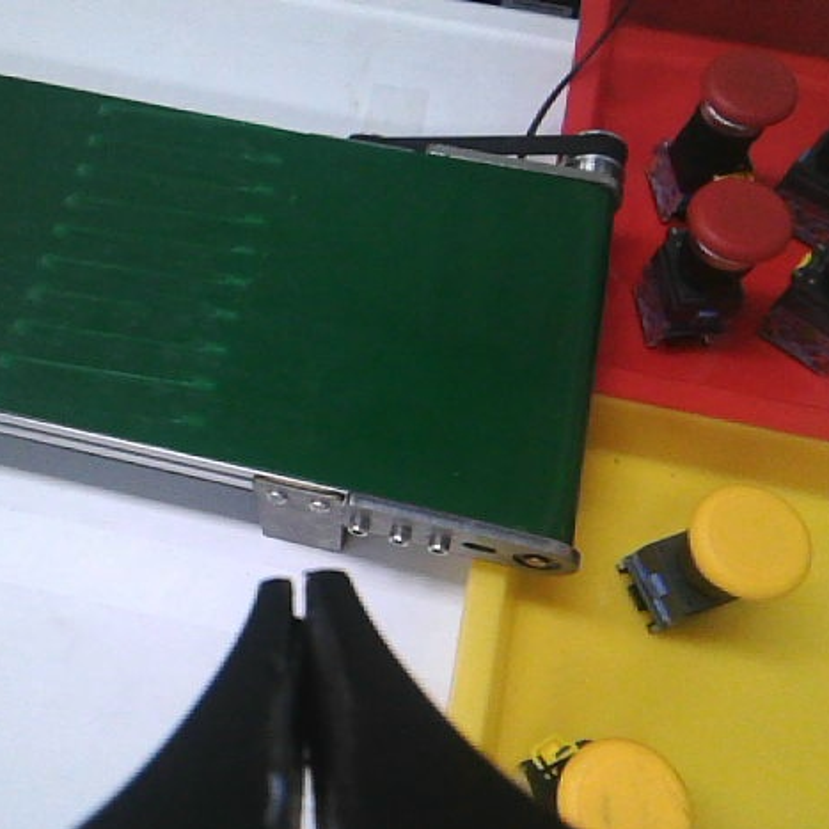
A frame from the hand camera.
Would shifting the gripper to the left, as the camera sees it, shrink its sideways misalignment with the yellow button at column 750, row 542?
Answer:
no
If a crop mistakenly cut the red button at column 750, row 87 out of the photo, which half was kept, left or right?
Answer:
left
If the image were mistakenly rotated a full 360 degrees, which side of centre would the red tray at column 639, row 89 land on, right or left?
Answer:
right
